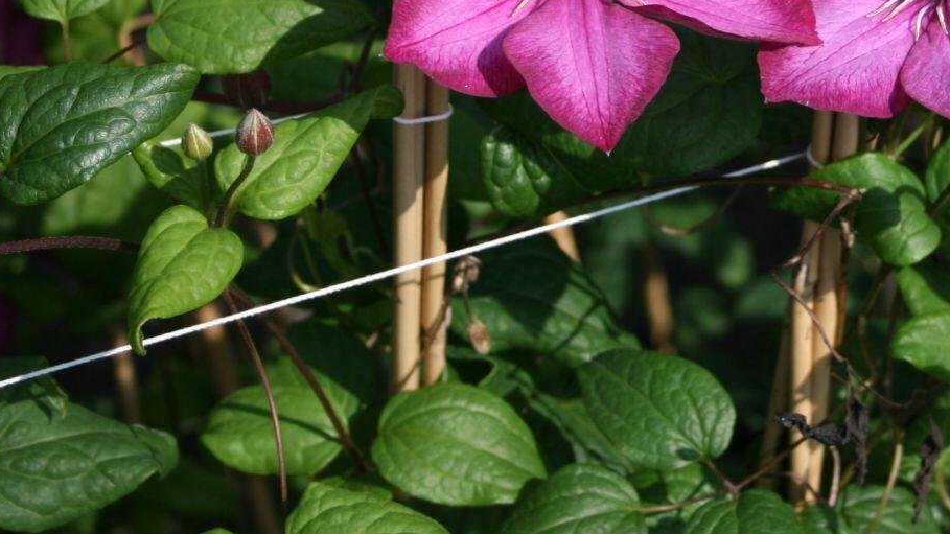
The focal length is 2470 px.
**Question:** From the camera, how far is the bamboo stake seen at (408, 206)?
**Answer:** 29.3 inches

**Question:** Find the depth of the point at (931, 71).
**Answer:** 27.3 inches

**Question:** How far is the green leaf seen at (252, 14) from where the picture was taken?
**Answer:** 28.2 inches

